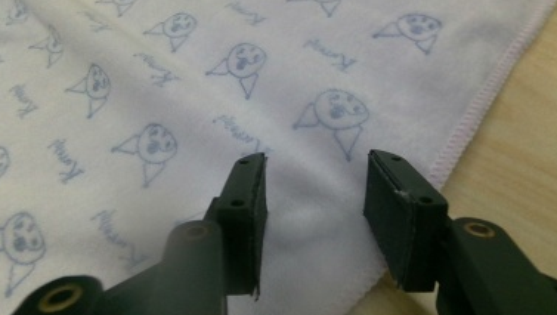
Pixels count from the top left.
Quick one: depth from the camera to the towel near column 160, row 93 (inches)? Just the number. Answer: 6.0
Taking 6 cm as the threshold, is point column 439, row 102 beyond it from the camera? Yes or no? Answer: Yes
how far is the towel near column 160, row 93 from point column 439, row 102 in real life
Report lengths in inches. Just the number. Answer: 4.8
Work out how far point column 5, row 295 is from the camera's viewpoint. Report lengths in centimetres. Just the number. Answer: 11.8
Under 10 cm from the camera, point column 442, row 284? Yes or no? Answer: Yes
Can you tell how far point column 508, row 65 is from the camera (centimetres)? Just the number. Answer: 11.6
